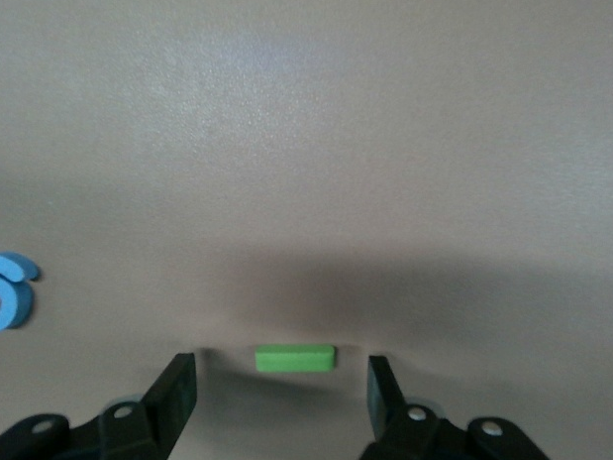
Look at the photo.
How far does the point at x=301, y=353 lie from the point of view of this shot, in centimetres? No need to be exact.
15 centimetres
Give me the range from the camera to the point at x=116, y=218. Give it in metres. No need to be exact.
0.16 metres
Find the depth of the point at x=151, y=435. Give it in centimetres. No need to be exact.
10 centimetres
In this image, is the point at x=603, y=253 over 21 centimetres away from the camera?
no
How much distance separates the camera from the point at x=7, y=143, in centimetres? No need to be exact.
16 centimetres
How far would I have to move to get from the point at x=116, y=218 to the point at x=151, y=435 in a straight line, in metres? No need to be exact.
0.09 metres
